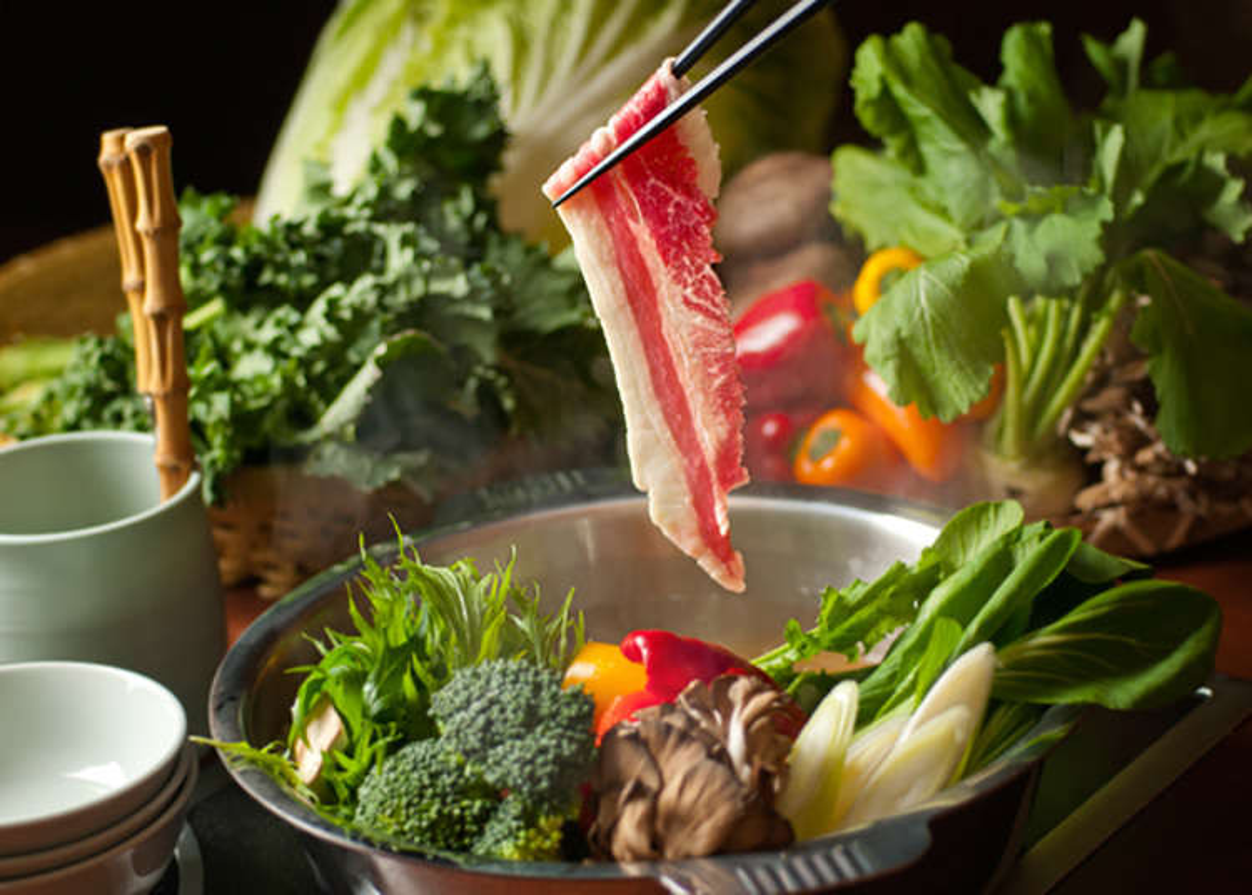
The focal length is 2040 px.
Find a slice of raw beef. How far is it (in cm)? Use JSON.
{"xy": [663, 318], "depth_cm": 58.4}
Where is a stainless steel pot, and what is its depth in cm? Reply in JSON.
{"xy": [625, 601], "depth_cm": 71.9}
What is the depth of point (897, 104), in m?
0.804
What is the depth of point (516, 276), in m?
0.832
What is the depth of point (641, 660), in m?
0.609
